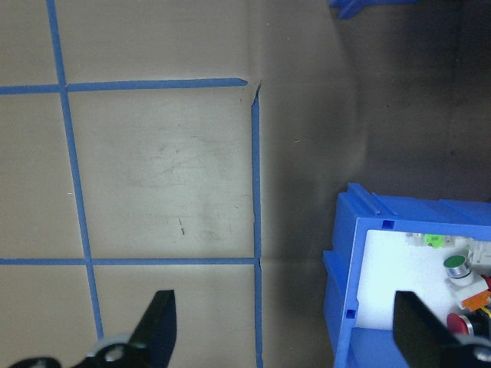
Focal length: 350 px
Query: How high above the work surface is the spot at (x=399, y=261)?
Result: Its height is 2.0 centimeters.
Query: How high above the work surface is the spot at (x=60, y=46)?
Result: It's 0.0 centimeters up.
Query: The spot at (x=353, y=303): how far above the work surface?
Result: Its height is 13.8 centimeters.
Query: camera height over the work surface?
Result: The camera is at 44.6 centimeters.
